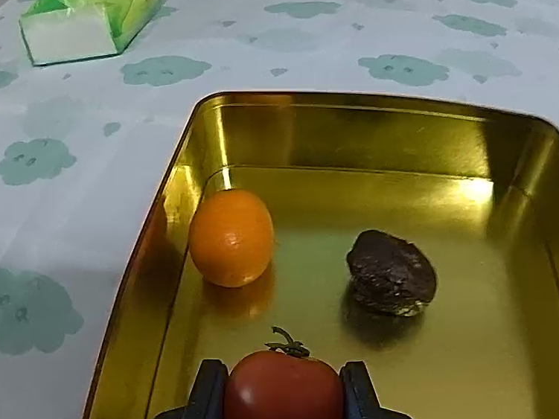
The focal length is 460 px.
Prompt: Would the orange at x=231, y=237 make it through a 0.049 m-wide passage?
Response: yes

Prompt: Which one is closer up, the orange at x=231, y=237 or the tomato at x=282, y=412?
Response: the tomato

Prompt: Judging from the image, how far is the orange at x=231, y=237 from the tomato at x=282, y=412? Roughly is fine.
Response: 0.09 m

